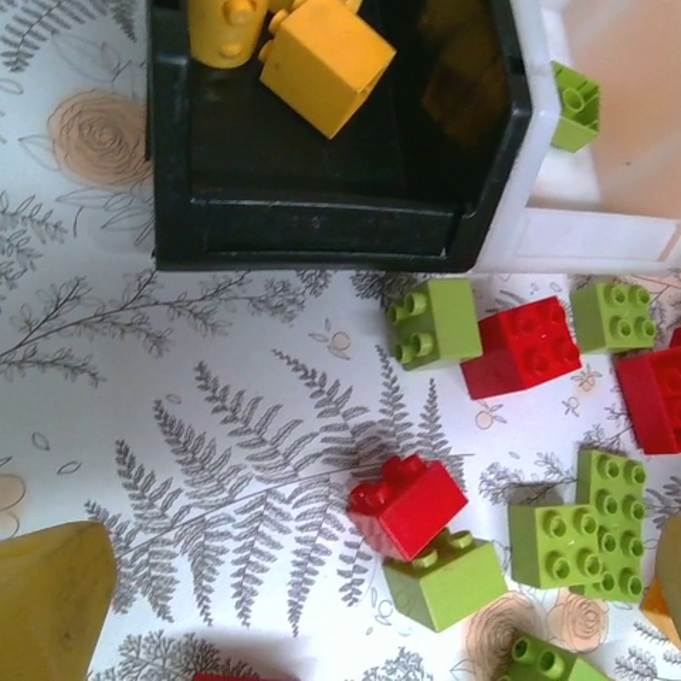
Swiping the small red plastic brick at (663, 390) away from the gripper: right or left, from the camera's view?
Options: right | left
Answer: right
To line the red lego at (528, 344) up vertically with the small red plastic brick at (663, 390) in the picture, must the red lego at (528, 344) slide to the left?
Options: no | yes
Answer: no
Is there more horizontal room between the green lego at (454, 578) and the right edge of the photo than between it and the left edge?
Options: yes | no
Answer: no
